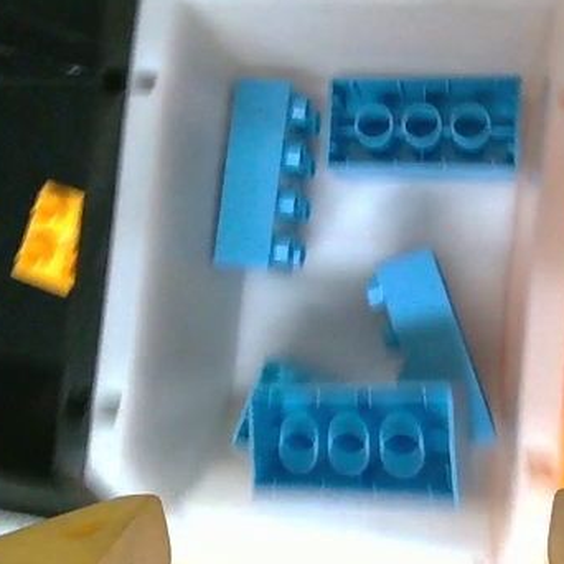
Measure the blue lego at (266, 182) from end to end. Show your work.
Real span ≈ 6.3 cm
Endpoints: (257, 268), (278, 81)
Apparent span = √((278 - 257)² + (268 - 81)²) = 188 px
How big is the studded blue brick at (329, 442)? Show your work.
Real span ≈ 6.4 cm
Endpoints: (251, 442), (464, 442)
Apparent span = 464 - 251 = 213 px
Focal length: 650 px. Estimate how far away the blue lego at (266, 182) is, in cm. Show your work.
Depth = focal length × real span / apparent span = 650 × 6.3 / 188 = 21.8 cm
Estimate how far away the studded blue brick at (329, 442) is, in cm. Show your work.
Depth = focal length × real span / apparent span = 650 × 6.4 / 213 = 19.5 cm
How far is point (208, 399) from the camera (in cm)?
22.3
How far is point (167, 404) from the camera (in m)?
0.194
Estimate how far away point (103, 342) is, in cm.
17.3
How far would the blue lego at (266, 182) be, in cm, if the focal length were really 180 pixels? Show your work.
Depth = focal length × real span / apparent span = 180 × 6.3 / 188 = 6.0 cm
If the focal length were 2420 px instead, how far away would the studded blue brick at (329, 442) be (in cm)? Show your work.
Depth = focal length × real span / apparent span = 2420 × 6.4 / 213 = 72.7 cm
